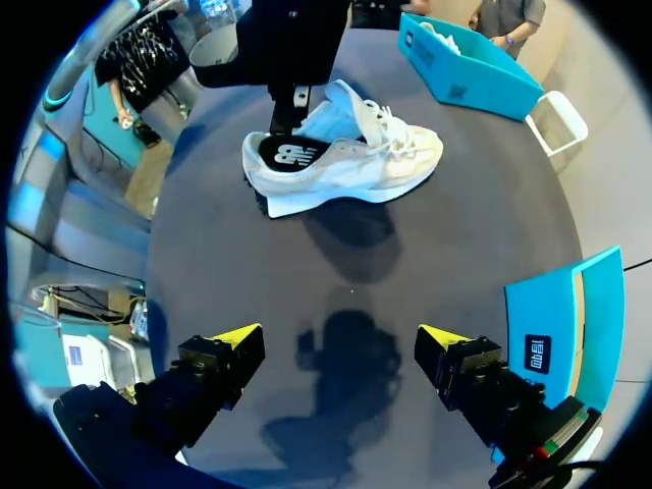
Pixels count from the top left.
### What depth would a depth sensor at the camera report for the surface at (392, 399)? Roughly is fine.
~237 millimeters

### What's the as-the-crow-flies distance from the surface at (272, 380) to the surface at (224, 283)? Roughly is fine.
~158 millimeters

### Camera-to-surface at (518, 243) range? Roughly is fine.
~281 millimeters

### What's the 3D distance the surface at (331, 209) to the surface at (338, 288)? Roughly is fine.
~114 millimeters

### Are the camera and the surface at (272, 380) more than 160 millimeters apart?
yes

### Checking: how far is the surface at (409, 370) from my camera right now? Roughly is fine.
~247 millimeters

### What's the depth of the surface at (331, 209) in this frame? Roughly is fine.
~306 millimeters

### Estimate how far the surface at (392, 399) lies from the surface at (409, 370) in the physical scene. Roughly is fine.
~49 millimeters

